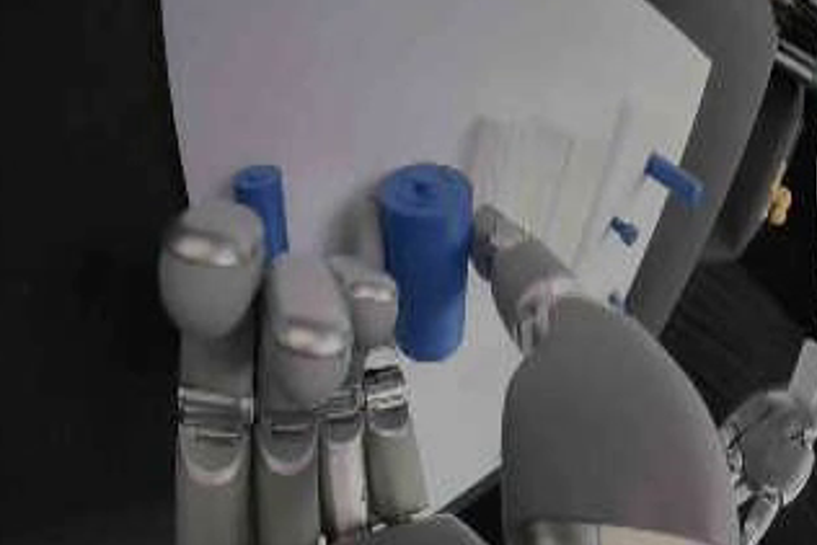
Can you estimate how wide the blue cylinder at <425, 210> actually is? Approx. 2.9 cm
